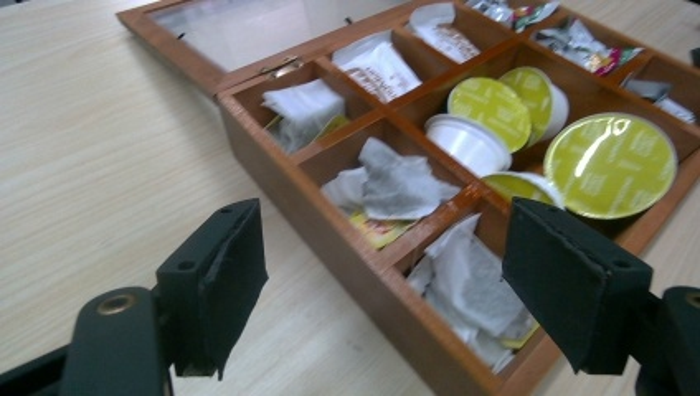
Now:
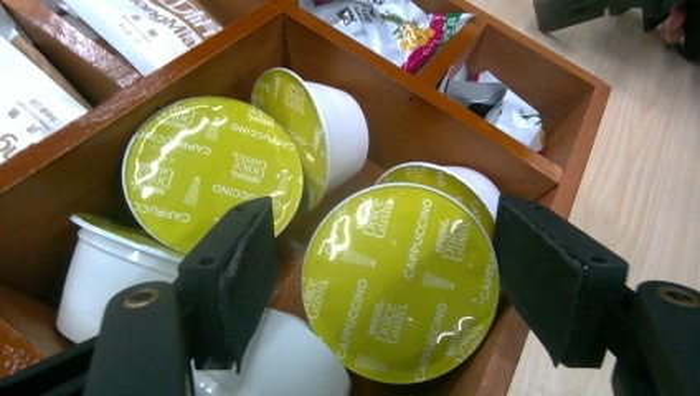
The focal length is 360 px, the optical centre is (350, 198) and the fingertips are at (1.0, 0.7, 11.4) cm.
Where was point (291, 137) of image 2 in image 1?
[525, 104]
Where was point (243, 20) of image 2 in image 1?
[500, 44]
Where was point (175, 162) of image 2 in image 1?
[471, 104]
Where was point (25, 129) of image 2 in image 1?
[397, 85]
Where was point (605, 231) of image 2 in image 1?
out of view
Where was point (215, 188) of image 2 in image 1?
[490, 119]
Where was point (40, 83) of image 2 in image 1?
[401, 66]
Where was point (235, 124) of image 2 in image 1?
[497, 92]
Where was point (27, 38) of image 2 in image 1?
[395, 46]
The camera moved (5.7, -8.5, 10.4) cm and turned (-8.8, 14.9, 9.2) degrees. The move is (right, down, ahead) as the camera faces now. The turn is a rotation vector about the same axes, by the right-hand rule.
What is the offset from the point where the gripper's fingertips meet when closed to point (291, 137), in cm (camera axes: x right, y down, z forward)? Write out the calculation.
Same point in image 1: (525, 104)
Lens distortion: small
With the camera's turn undone = (525, 104) rotated by (8.8, -14.9, -9.2) degrees = (406, 33)
Parallax in x = 406 - 291 = 115 px
Pixels from centre = 406 - 350 = 56 px
Depth = (focal length · move right - pixels from centre · move ahead) / parallax = (360 · 5.7 - 56 · 10.4) / 115 = (2052 - 582.4) / 115 = 1469.6 / 115 = 12.8 cm
Right of the camera = (x - centre x) · depth / focal length = (291 - 350) · 12.8 / 360 = -2.1 cm
Down from the camera = (y - centre y) · depth / focal length = (137 - 198) · 12.8 / 360 = -2.2 cm
Offset = (right, down, depth) - fingertips = (-2.1, -2.2, 12.8) - (1.0, 0.7, 11.4) = (-3.1, -2.9, 1.4) cm
Would the fingertips close on that exact spot? no
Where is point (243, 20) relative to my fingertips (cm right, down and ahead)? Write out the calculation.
Same point in image 1: (500, 44)
Lens distortion: small
With the camera's turn undone = (500, 44) rotated by (8.8, -14.9, -9.2) degrees = (376, -30)
Parallax in x = 376 - 243 = 133 px
Pixels from centre = 376 - 350 = 26 px
Depth = (focal length · move right - pixels from centre · move ahead) / parallax = (360 · 5.7 - 26 · 10.4) / 133 = (2052 - 270.4) / 133 = 1781.6 / 133 = 13.4 cm
Right of the camera = (x - centre x) · depth / focal length = (243 - 350) · 13.4 / 360 = -4.0 cm
Down from the camera = (y - centre y) · depth / focal length = (20 - 198) · 13.4 / 360 = -6.6 cm
Offset = (right, down, depth) - fingertips = (-4.0, -6.6, 13.4) - (1.0, 0.7, 11.4) = (-5.0, -7.3, 2.0) cm
Would the fingertips close on that exact spot? no
